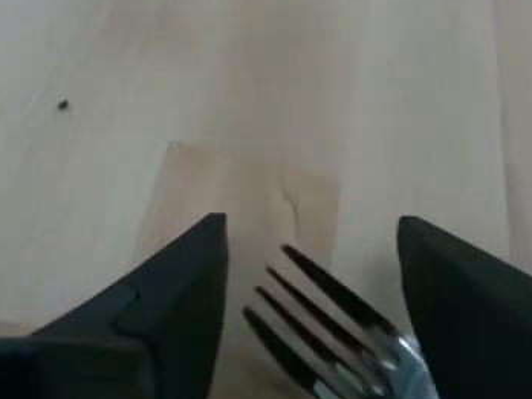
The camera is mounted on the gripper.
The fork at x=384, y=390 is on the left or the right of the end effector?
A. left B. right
B
